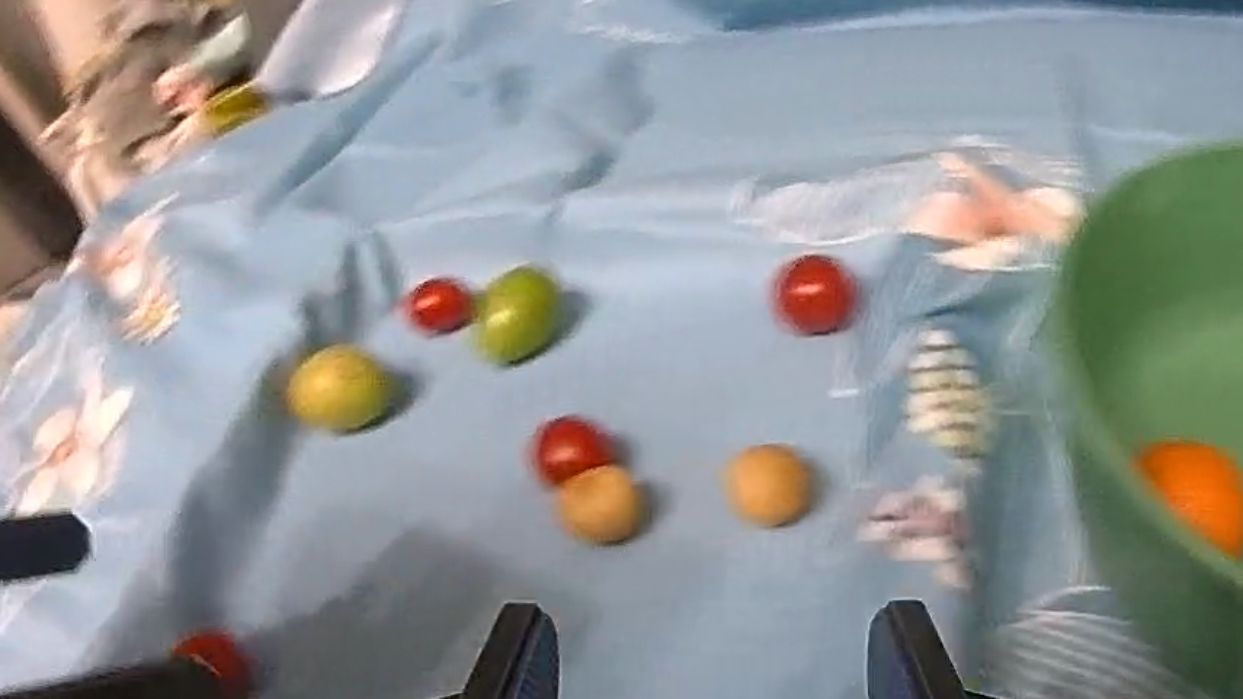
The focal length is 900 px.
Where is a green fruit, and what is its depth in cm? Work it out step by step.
Position in the image: (518, 320)
Endpoints: (519, 266), (519, 362)
Span in pixels = 362 - 266 = 96 px
Real span ≈ 4.0 cm
Depth = focal length * real span / span in pixels = 900 * 4.0 / 96 = 37.5 cm
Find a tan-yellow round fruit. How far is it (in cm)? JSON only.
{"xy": [768, 484], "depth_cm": 27.7}
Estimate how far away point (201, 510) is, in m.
0.31
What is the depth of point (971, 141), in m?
0.43
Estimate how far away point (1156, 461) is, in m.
0.23
